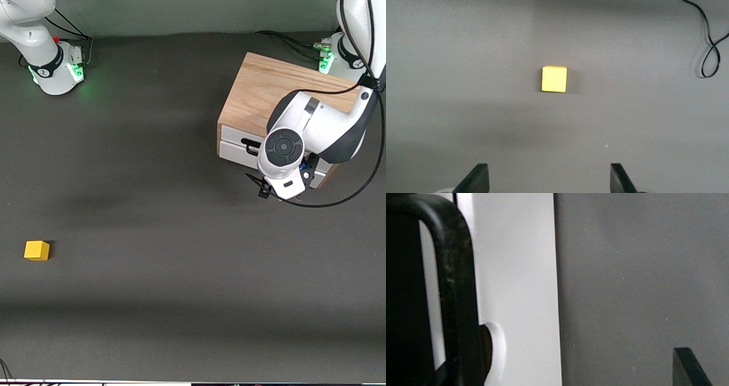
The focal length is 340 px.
> How far does the black handle located at column 452, row 308 sit to either side of the jaws?
40 millimeters left
